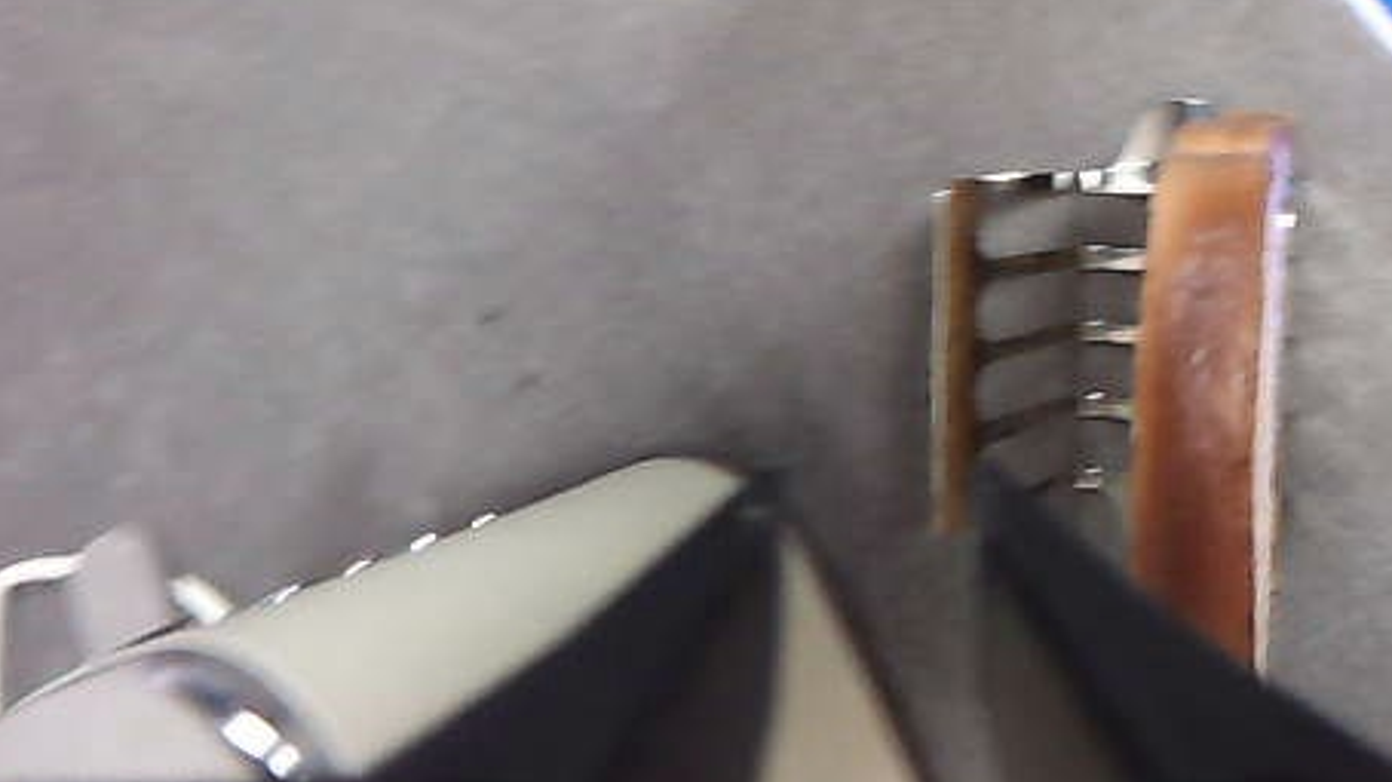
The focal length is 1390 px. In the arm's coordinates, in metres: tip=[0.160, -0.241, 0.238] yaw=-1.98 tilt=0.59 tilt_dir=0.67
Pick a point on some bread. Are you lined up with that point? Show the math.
Bread: at (1215, 381)
Going straight down, the gripper lands at: (1192, 389)
Error right in the picture: about 0.003 m
Error up in the picture: about 0.001 m
Picture right, in the arm's axes = (cos(yaw), sin(yaw)) = (cos(-1.98), sin(-1.98)) = (-0.398, -0.917)
Picture up, in the arm's axes = (-sin(yaw), cos(yaw)) = (0.917, -0.398)
Move = error right * picture right + error up * picture up = 0.003 * (-0.398, -0.917) + 0.001 * (0.917, -0.398) = (0.000, -0.003) m
Target = tip + move = (0.160, -0.241) + (0.000, -0.003) = (0.160, -0.244) m
Length of the move = sqrt(0.000^2 + (-0.003)^2) = 0.003 m
Lined up (within 0.02 m)? 0.003 < 0.02, so yes
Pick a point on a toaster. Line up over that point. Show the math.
Toaster: at (455, 624)
Going straight down, the gripper lands at: (1192, 389)
Error right in the picture: about -0.148 m
Error up in the picture: about -0.061 m
Picture right, in the arm's axes = (cos(yaw), sin(yaw)) = (cos(-1.98), sin(-1.98)) = (-0.398, -0.917)
Picture up, in the arm's axes = (-sin(yaw), cos(yaw)) = (0.917, -0.398)
Move = error right * picture right + error up * picture up = -0.148 * (-0.398, -0.917) + (-0.061) * (0.917, -0.398) = (0.003, 0.160) m
Target = tip + move = (0.160, -0.241) + (0.003, 0.160) = (0.163, -0.081) m
Length of the move = sqrt(0.003^2 + 0.160^2) = 0.160 m
Lined up before moving (within 0.02 m)? 0.160 >= 0.02, so no
